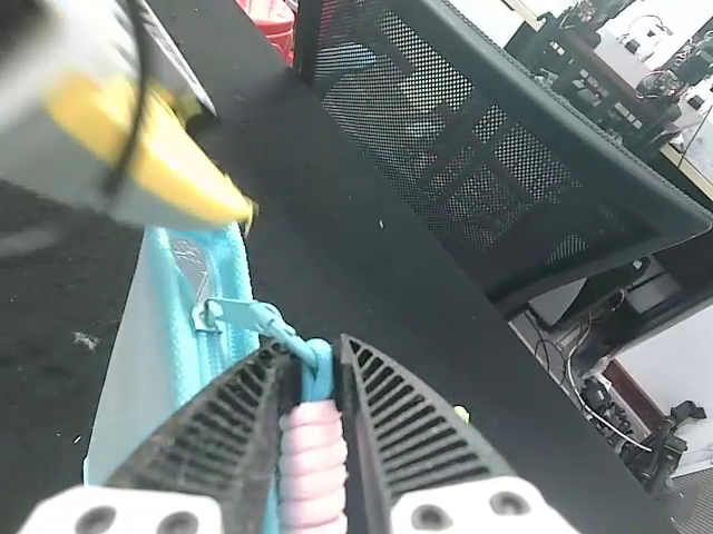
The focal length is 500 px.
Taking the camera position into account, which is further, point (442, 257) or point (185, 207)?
point (442, 257)

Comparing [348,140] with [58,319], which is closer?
[58,319]

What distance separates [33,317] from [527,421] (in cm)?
38.9

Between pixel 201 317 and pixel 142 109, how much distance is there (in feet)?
0.191

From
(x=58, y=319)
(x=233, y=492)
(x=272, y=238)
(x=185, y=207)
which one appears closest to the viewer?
(x=233, y=492)

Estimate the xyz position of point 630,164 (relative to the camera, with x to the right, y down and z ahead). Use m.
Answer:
(0.238, -0.085, 0.432)

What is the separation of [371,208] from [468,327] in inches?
6.09

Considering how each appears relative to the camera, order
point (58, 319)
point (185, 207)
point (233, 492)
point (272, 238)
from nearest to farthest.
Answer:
point (233, 492) → point (185, 207) → point (58, 319) → point (272, 238)

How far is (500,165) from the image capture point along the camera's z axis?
51.7 cm

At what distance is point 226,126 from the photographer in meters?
0.502

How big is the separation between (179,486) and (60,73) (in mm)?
74

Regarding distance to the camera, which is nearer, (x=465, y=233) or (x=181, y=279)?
(x=181, y=279)

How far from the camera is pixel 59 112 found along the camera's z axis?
0.090 meters

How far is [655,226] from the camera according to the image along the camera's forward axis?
0.436 meters

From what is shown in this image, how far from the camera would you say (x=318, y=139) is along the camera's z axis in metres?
0.554

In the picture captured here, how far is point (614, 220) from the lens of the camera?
459 millimetres

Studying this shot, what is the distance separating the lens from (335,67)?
60.6 cm

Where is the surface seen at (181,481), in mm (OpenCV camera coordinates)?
(-28, 36, 83)

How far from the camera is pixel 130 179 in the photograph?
0.351 feet

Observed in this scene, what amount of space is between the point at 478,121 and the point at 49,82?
472 mm

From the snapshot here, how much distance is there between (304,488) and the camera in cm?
12.5

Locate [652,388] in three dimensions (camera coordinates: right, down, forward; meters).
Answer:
(0.907, 0.377, 1.519)

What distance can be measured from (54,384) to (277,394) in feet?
0.817
